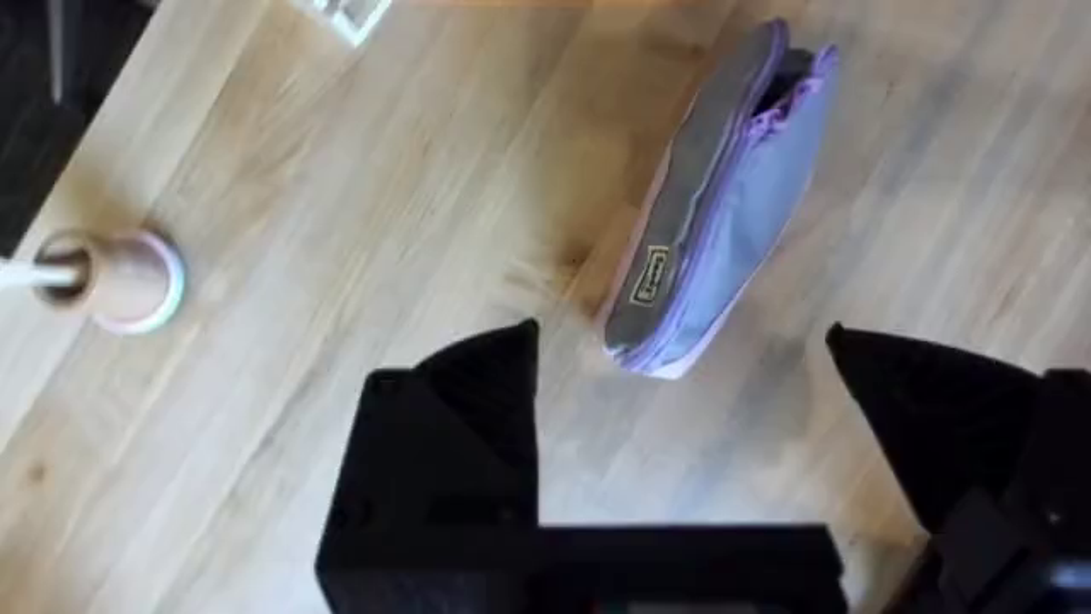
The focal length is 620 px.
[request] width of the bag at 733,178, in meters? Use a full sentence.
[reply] The width across the bag at 733,178 works out to 0.086 m.
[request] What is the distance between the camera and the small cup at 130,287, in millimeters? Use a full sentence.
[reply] In camera coordinates, the small cup at 130,287 has a depth of 448 mm.
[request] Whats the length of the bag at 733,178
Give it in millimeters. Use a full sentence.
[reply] In real life, the bag at 733,178 is about 219 mm long.
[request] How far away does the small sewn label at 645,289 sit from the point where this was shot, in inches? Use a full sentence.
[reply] From the viewpoint of this photo, the small sewn label at 645,289 is 14.9 in away.
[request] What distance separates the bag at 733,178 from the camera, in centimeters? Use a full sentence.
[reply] Measured from the camera, the bag at 733,178 is 35.3 cm away.
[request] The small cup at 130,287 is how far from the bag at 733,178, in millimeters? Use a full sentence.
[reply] The vector from the bag at 733,178 to the small cup at 130,287 has a length of 421 mm.
